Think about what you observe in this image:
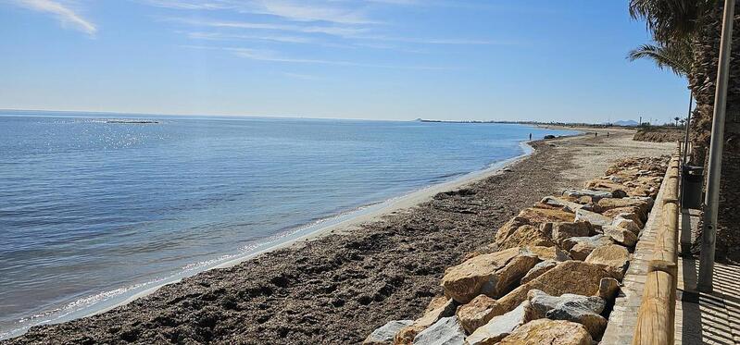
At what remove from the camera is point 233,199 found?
2027 cm

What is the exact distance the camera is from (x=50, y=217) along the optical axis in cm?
1605

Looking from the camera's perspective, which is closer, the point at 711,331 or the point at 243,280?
the point at 711,331

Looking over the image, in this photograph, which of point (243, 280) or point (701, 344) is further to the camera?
point (243, 280)

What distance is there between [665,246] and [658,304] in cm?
181

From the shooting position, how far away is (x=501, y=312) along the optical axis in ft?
16.2

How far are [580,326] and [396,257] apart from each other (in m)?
6.23

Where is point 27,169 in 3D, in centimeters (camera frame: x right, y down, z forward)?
(-2047, -17, 3128)

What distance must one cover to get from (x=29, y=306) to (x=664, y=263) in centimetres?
894

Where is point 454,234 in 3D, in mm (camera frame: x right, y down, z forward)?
(1902, 1400, 11812)

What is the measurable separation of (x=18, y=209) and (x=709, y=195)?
770 inches

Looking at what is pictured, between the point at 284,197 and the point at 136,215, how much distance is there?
5735 mm

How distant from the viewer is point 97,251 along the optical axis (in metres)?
11.8

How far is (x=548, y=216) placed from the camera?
9.41m

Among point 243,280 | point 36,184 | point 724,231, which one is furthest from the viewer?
point 36,184

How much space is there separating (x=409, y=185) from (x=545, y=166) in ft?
30.1

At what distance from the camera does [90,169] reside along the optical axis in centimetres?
3238

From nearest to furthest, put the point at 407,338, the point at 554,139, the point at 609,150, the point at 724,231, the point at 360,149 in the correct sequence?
the point at 407,338 < the point at 724,231 < the point at 609,150 < the point at 360,149 < the point at 554,139

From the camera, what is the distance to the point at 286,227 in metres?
14.8

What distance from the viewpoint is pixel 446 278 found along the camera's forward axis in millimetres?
6047

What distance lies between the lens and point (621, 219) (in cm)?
764

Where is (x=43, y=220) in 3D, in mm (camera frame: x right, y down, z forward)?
(-9757, 1437, 15625)

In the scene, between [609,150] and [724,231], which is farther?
[609,150]
